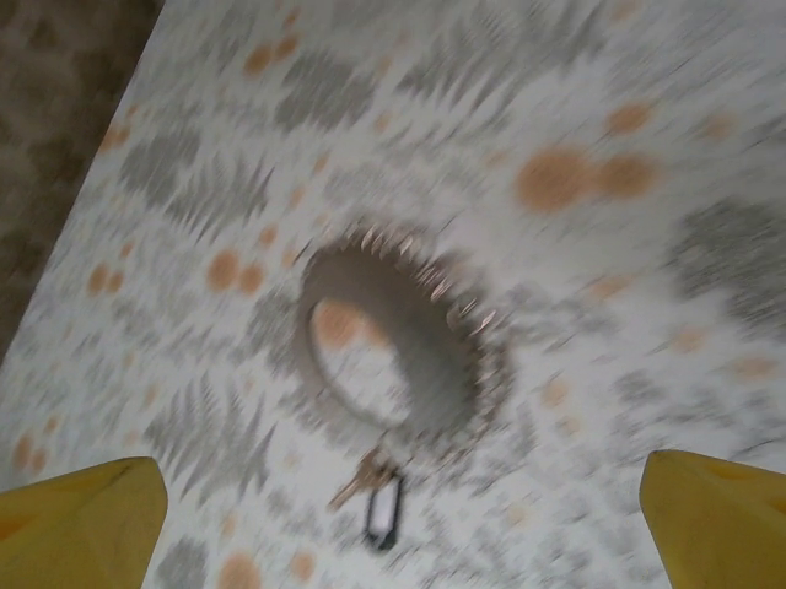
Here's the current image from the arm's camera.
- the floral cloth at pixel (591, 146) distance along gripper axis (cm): 22.8
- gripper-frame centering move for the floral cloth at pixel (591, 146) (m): 0.118 to the right, 0.031 up
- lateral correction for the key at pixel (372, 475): left
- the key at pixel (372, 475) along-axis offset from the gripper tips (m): 0.153
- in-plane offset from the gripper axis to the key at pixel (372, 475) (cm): 1.5 to the left, 15.6 down
